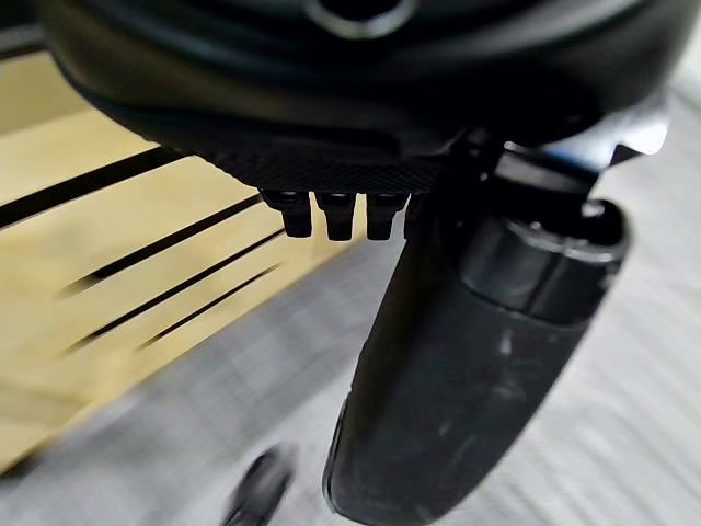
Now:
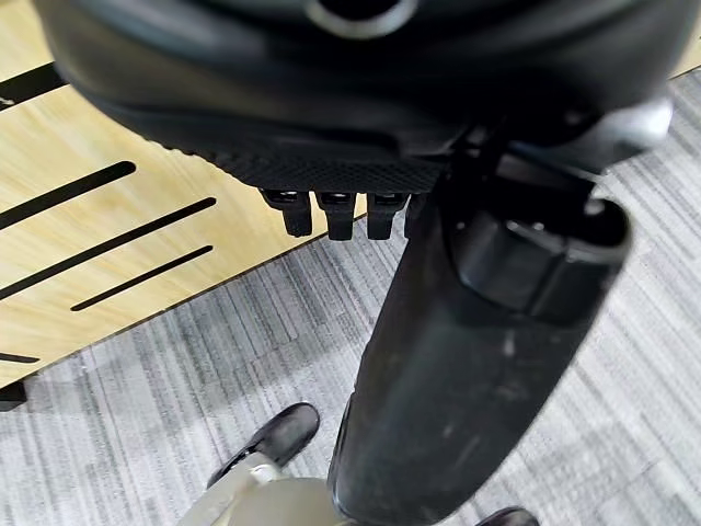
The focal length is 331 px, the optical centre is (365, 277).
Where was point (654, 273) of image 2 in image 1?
hidden
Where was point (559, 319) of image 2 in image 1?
on the gripper
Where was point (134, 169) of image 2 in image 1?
hidden
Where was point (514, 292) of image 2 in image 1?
on the gripper
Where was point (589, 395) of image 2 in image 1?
hidden
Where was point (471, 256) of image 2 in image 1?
on the gripper
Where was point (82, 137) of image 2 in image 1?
hidden
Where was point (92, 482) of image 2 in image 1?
out of view
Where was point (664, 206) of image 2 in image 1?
hidden
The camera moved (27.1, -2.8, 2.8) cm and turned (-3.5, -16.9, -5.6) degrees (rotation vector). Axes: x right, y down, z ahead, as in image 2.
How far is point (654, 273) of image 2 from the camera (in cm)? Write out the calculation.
Same point in image 1: hidden, so can't triangulate
Estimated depth ≈ 67.3 cm
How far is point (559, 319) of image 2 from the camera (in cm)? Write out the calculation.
Same point in image 1: it moves with the camera, so can't triangulate
Estimated depth ≈ 4.9 cm
